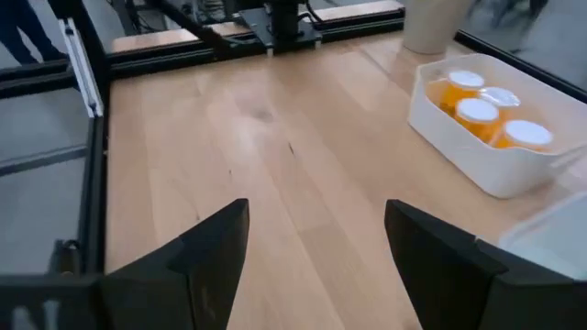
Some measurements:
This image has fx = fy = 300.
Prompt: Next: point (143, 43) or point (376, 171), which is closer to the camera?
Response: point (376, 171)

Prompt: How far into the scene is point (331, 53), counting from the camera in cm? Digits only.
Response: 61.5

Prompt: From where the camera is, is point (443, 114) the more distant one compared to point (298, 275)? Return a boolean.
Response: True

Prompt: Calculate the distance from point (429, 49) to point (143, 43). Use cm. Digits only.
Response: 60.0

